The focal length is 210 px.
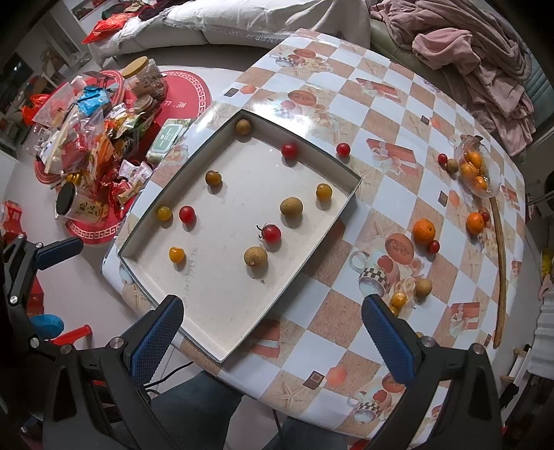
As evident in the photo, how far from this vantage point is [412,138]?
0.964ft

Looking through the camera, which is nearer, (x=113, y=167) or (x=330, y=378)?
(x=330, y=378)

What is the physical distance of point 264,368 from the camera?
24.2 centimetres

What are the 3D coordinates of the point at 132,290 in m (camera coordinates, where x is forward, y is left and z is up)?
(0.270, 0.216, -0.084)

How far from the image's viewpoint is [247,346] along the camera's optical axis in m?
0.250

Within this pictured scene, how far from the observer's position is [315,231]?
0.892 ft

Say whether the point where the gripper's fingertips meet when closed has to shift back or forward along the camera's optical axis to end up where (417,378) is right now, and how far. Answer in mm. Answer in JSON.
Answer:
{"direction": "back", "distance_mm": 80}

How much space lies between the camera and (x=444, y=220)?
10.41 inches

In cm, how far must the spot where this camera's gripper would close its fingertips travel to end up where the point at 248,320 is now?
14.6

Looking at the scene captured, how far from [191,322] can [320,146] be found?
313mm

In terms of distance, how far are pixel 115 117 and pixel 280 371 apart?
2.711 feet

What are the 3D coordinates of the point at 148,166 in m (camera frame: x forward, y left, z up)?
(0.475, 0.330, 0.185)

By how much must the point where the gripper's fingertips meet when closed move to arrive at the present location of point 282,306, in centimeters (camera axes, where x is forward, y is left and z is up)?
(13.1, -1.2, -5.3)

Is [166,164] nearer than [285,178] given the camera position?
No

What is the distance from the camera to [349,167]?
29.0 centimetres

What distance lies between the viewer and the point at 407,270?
0.842ft

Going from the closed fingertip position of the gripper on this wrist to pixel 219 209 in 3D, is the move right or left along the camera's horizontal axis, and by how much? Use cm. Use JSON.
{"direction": "left", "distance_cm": 7.3}

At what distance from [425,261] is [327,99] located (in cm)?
32.0

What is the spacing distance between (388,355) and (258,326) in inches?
8.10

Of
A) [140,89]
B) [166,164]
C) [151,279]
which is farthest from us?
[140,89]

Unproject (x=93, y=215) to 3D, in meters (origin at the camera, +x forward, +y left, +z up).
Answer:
(0.457, 0.521, 0.062)

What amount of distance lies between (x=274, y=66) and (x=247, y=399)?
44.64 inches

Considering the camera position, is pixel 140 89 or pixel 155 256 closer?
pixel 155 256

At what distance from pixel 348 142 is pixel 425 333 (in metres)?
0.323

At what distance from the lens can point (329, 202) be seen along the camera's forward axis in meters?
0.279

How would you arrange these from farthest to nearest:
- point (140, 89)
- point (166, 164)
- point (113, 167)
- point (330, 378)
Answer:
point (140, 89)
point (113, 167)
point (166, 164)
point (330, 378)

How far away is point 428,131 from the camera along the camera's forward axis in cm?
29.5
